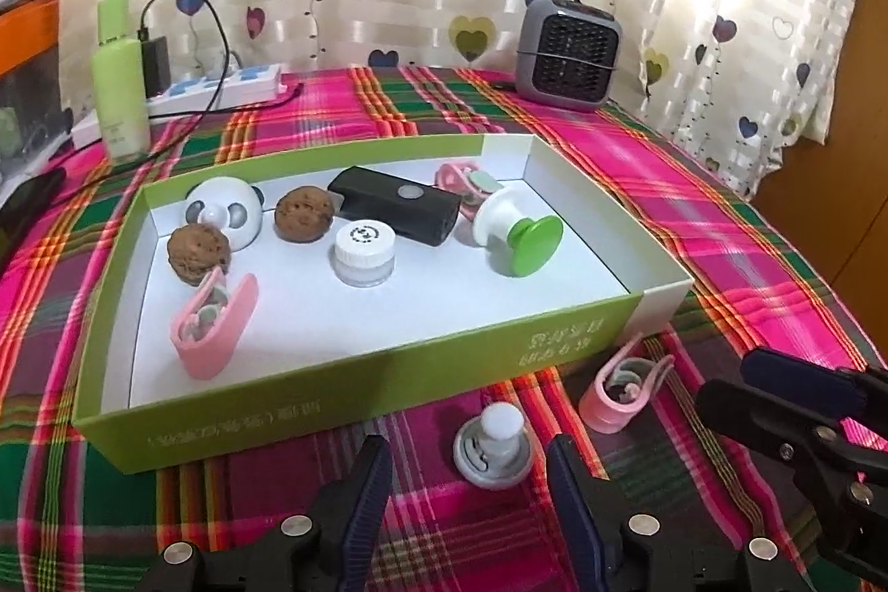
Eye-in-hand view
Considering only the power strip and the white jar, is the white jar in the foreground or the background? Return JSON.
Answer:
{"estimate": "the foreground"}
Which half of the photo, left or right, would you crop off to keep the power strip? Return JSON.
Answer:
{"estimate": "right"}
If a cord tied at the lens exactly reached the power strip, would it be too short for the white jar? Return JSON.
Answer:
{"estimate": "no"}
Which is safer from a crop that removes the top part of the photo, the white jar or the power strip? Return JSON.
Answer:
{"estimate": "the white jar"}
